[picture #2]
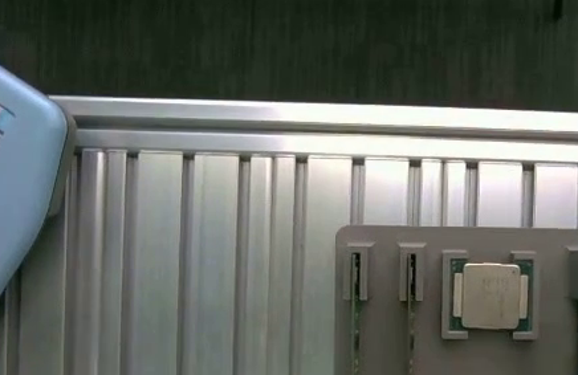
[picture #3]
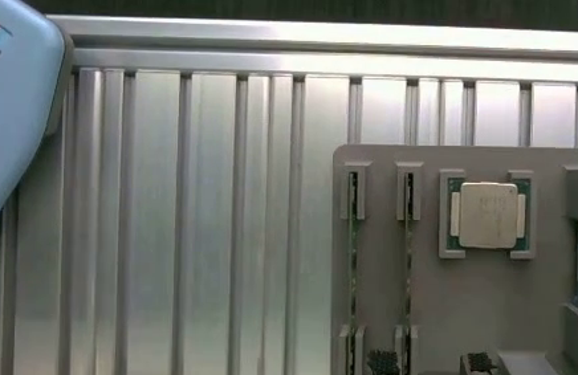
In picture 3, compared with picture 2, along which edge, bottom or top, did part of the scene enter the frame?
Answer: bottom
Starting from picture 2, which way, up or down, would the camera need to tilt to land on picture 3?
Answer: down
